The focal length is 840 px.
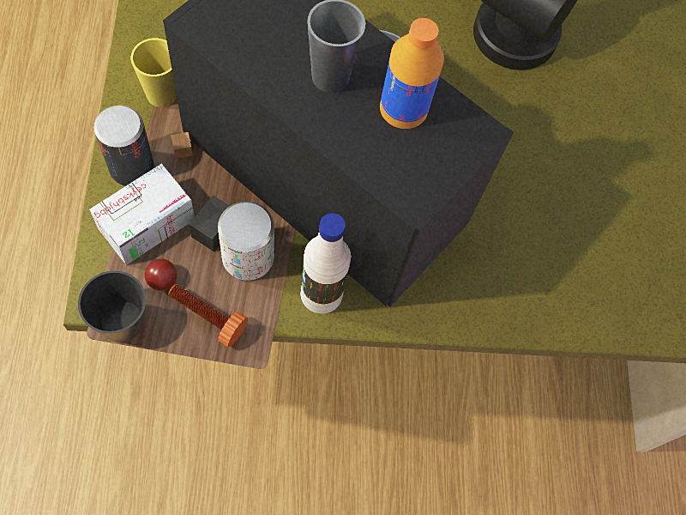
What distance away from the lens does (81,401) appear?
1.755 m

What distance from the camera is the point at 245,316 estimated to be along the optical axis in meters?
1.143

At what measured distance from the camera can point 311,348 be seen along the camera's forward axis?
1.839m

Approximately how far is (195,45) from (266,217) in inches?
9.36

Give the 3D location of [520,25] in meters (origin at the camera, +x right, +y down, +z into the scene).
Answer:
(0.275, -0.360, 1.306)

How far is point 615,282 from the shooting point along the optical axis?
124.4 cm

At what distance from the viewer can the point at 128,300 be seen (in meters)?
1.165

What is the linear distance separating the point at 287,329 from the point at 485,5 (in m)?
0.635

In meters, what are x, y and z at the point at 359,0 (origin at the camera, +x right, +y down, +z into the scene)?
(0.028, -0.430, 1.411)

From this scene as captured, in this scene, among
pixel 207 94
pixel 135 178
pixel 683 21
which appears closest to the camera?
pixel 207 94

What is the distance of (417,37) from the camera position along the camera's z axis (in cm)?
88.4

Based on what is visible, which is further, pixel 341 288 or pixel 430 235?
pixel 341 288

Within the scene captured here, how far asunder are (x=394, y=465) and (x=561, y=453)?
35.9 centimetres

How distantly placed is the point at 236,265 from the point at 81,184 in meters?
0.939

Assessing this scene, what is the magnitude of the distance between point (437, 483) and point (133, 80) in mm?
1008

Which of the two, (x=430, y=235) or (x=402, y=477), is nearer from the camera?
(x=430, y=235)

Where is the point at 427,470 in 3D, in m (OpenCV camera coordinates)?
(0.176, 0.444, 1.755)

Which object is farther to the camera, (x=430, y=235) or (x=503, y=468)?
(x=503, y=468)

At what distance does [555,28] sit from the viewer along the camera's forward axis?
132.6 centimetres

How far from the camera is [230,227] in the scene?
3.637 ft

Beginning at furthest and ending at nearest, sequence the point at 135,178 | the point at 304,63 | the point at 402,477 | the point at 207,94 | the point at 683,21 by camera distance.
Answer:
the point at 402,477 → the point at 683,21 → the point at 135,178 → the point at 207,94 → the point at 304,63

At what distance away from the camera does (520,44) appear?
4.454 feet

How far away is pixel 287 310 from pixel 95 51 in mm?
1206
